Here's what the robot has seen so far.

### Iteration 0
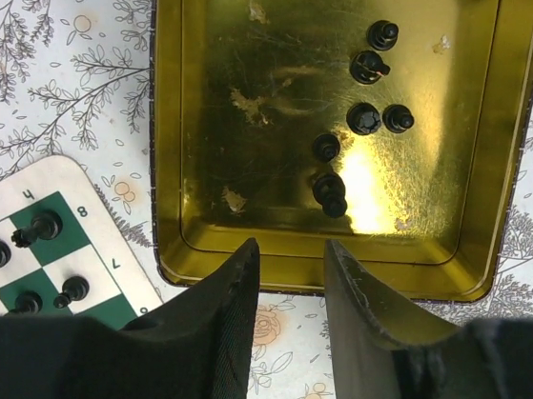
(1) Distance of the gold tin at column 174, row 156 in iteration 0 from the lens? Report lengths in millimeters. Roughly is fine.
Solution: 222 mm

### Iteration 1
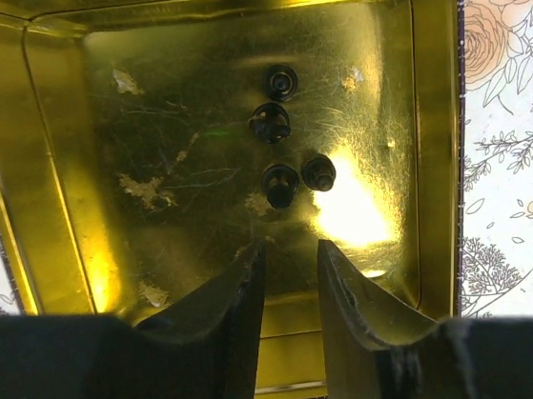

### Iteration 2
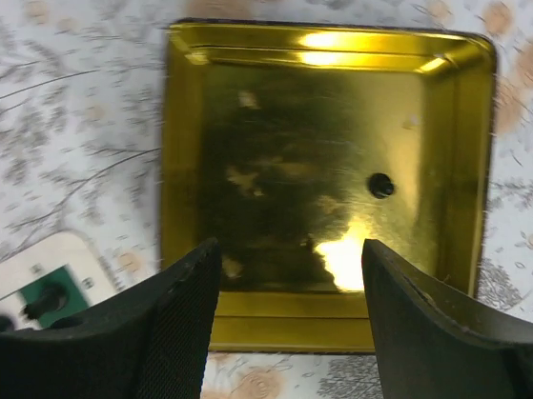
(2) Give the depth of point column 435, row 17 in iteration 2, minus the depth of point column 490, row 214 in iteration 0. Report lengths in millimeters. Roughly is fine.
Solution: 44 mm

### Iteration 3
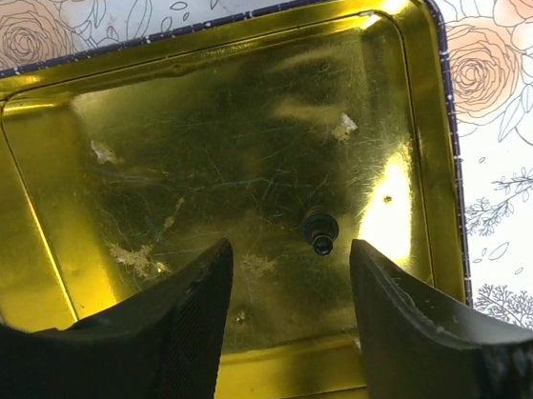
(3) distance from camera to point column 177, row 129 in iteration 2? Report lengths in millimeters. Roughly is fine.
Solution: 226 mm

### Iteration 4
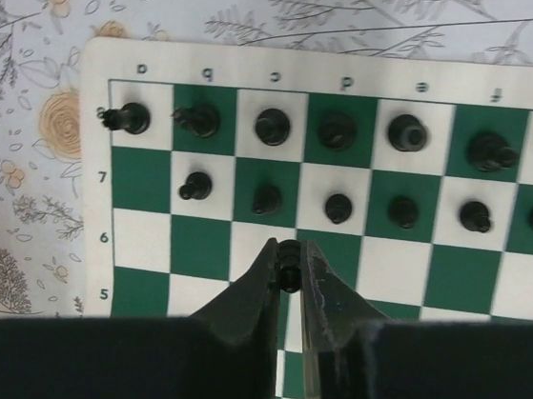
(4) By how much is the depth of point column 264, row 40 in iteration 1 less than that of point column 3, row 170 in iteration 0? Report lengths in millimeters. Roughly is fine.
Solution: 76 mm
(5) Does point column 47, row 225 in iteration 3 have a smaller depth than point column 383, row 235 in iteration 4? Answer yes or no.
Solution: yes
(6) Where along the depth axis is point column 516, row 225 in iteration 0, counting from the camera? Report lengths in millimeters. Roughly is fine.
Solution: 243 mm
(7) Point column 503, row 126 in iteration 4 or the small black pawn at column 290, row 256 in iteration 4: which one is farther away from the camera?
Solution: point column 503, row 126 in iteration 4
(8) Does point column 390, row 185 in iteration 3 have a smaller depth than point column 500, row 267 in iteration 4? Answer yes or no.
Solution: yes
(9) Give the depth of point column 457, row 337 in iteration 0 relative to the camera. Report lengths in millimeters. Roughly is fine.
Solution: 36 mm
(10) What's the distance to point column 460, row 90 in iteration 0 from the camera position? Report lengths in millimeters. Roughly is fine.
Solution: 222 mm
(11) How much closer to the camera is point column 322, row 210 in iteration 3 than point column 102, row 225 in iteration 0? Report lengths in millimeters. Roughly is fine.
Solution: 82 mm
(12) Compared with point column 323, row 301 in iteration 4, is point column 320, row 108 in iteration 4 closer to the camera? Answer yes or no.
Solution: no
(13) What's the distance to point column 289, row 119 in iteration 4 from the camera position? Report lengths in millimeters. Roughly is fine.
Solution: 218 mm
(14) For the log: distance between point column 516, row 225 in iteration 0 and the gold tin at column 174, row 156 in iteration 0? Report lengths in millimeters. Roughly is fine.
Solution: 207 mm
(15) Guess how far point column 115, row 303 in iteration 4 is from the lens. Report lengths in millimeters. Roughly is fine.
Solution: 265 mm
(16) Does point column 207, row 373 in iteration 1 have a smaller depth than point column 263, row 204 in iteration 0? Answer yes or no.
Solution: yes
